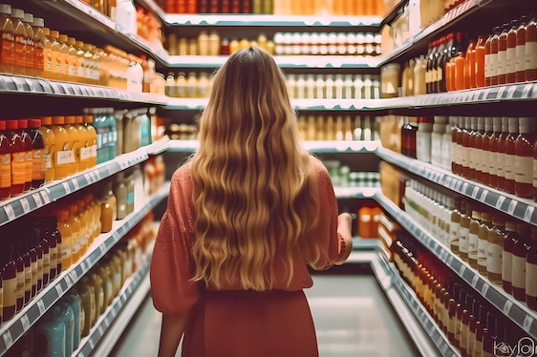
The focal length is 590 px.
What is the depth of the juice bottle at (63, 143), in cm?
280.1
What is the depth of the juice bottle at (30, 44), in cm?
228.5
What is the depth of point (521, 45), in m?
2.213
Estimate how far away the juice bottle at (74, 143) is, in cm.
296.5
